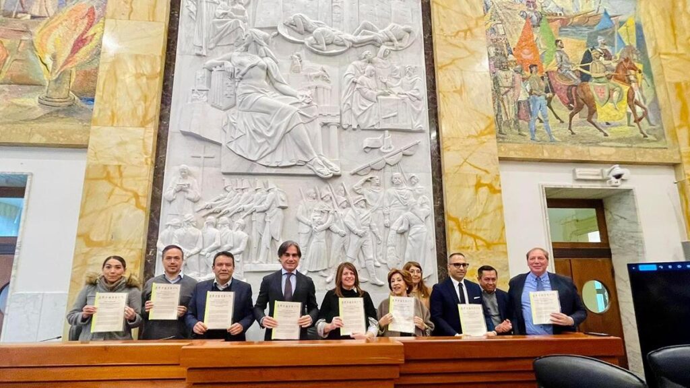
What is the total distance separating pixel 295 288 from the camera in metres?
4.38

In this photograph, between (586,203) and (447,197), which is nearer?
(447,197)

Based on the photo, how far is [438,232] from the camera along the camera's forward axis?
270 inches

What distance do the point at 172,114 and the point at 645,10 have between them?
9.05 metres

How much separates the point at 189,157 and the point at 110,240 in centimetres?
161

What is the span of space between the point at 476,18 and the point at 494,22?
553mm

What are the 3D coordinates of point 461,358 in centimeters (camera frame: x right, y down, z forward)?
(67, 95, 252)

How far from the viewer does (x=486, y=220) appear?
6.90 m

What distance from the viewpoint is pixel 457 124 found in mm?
7297

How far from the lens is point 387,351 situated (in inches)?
90.4

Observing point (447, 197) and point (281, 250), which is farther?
point (447, 197)

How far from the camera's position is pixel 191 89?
696cm

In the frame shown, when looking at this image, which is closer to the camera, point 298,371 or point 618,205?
point 298,371

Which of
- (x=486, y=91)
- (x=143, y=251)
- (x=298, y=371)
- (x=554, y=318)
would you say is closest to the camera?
(x=298, y=371)

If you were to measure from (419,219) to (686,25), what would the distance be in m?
6.58

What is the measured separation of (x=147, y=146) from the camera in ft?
21.5

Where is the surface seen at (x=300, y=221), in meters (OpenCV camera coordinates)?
(-0.66, 0.41, 6.52)

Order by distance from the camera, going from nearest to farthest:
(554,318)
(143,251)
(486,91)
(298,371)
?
(298,371), (554,318), (143,251), (486,91)

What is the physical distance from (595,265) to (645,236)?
0.95 meters

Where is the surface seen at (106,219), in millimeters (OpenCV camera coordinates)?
(-3402, 369, 6215)

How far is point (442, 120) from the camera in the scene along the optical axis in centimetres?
732

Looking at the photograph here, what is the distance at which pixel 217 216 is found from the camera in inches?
252

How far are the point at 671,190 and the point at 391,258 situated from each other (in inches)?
211
